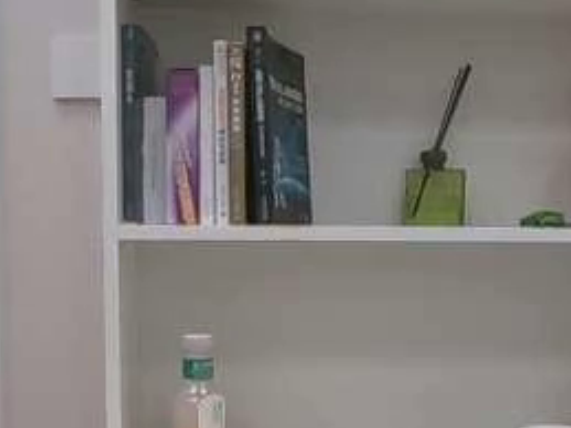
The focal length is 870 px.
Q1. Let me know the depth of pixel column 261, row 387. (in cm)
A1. 133

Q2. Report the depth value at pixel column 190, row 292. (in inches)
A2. 52

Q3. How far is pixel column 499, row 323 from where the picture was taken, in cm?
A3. 136

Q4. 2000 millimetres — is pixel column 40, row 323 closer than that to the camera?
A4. yes

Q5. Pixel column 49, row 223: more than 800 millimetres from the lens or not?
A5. yes

